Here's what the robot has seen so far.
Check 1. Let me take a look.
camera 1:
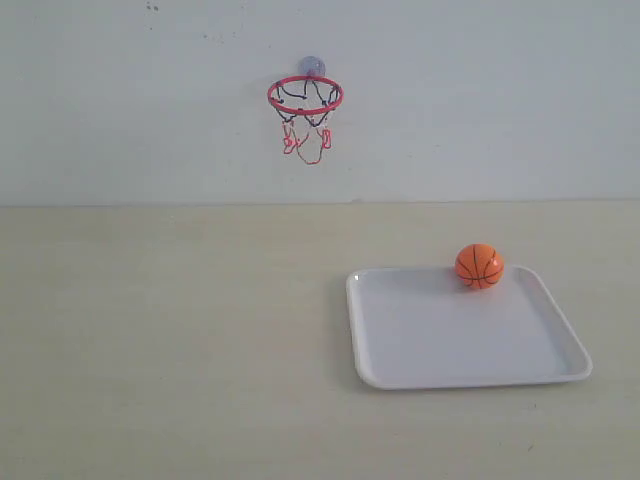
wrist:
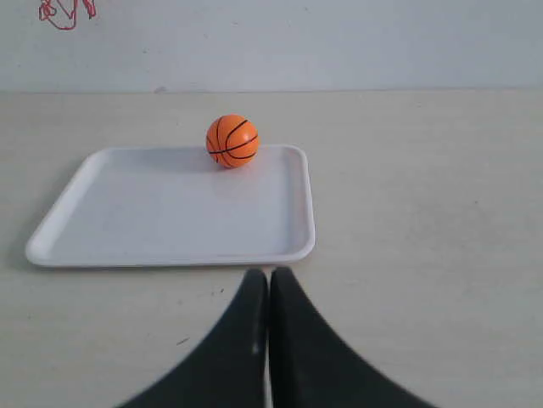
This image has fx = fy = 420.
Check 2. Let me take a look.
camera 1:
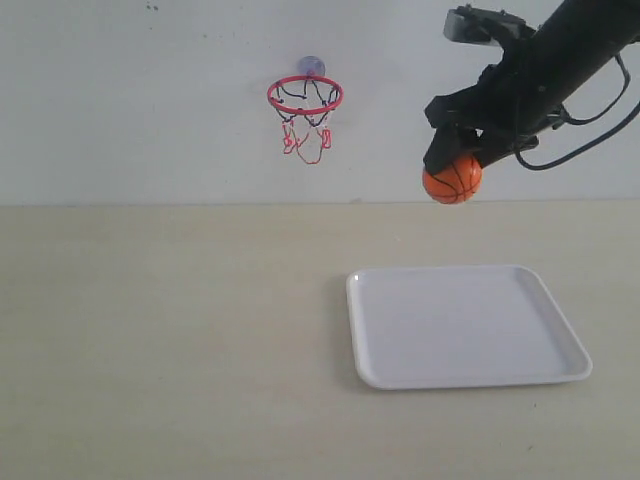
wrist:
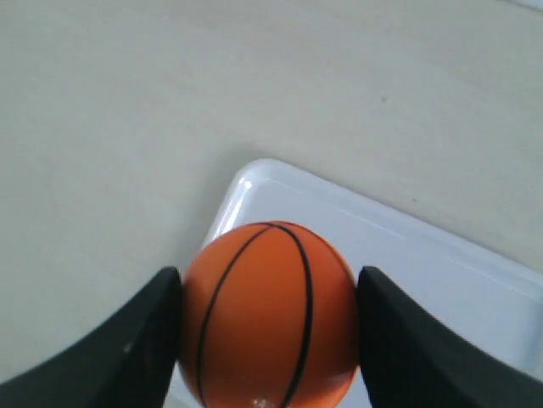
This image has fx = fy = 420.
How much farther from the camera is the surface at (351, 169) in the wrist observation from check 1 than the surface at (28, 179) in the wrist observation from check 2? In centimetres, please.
7.4 cm

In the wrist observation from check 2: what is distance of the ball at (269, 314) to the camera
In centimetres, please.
roughly 9.5 cm

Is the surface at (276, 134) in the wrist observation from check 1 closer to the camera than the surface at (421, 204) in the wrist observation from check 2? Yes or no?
no

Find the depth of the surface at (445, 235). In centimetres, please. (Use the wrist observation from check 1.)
roughly 38.3 cm

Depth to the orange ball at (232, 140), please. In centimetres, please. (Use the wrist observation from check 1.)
roughly 44.7 cm

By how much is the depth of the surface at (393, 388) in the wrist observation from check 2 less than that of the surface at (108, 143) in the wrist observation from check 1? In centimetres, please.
46.1 cm

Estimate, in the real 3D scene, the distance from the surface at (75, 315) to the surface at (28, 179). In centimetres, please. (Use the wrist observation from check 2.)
roughly 14.0 cm

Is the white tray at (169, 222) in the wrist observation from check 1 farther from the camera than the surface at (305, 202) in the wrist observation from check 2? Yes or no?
yes

